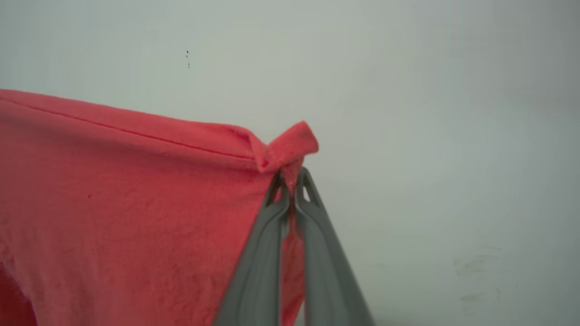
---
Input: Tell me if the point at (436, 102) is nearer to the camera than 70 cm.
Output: yes
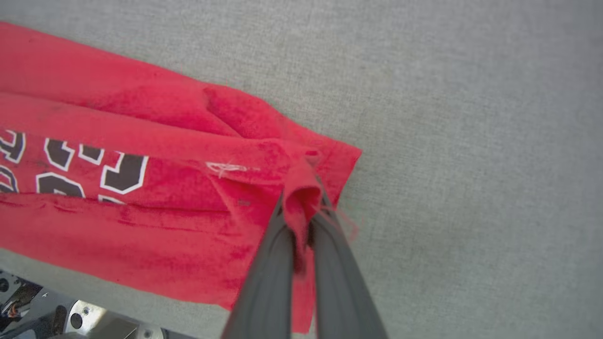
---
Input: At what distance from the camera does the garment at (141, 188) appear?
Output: about 16.0 cm
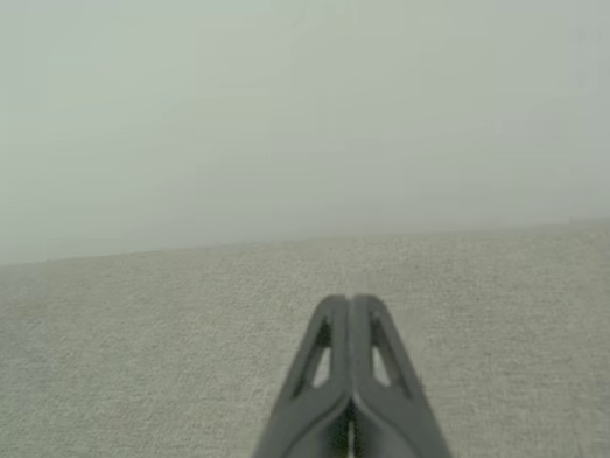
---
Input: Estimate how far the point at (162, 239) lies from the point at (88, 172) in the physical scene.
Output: about 12.0 cm
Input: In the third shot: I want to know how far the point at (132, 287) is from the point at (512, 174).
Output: about 40.4 cm
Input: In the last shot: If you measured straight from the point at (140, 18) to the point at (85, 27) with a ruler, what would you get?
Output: about 6.7 cm
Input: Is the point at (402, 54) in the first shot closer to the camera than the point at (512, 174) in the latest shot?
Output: yes
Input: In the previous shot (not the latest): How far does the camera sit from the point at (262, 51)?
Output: about 16.1 cm
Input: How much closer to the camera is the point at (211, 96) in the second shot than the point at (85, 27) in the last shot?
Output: 49.5 cm
